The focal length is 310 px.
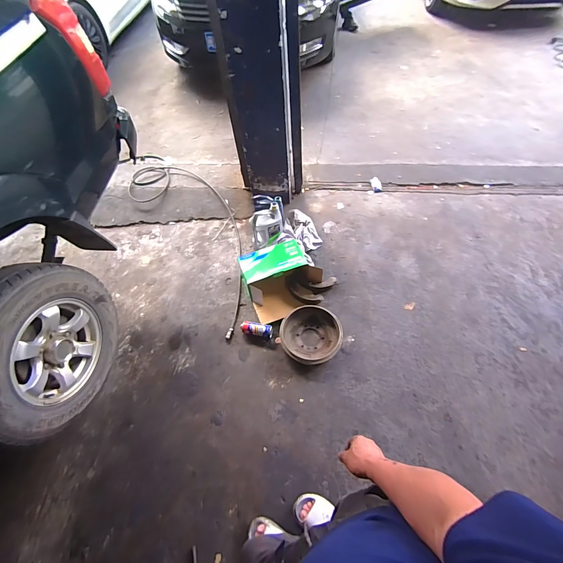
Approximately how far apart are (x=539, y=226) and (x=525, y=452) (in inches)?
62.25

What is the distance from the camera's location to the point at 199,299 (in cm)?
195.0

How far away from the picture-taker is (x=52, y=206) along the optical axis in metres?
1.683

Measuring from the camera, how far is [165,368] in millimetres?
1702

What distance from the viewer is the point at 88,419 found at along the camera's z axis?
5.163ft

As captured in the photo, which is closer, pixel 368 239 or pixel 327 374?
pixel 327 374

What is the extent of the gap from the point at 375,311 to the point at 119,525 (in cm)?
162.4

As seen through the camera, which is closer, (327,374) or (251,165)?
(327,374)

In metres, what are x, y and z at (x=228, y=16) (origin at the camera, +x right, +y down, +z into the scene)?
(-0.240, -1.207, 1.408)

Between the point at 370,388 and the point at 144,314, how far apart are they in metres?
1.371

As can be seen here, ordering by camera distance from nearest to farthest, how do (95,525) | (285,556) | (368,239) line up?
1. (285,556)
2. (95,525)
3. (368,239)

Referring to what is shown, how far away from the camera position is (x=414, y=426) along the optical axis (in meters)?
1.461

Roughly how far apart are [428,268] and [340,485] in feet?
4.477

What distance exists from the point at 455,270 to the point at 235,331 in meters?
1.445

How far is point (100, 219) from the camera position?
7.800 ft

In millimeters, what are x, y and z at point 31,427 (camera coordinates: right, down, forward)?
(-921, 539, 1137)

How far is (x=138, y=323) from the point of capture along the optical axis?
1.840 metres

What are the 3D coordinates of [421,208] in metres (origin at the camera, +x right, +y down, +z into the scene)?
(1.044, -0.543, 2.308)

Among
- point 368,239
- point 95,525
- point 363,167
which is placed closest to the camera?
point 95,525

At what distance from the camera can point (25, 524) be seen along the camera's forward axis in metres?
1.364

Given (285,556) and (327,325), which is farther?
(327,325)

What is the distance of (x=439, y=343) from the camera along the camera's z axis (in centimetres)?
168.2

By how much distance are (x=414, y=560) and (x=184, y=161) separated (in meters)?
2.862
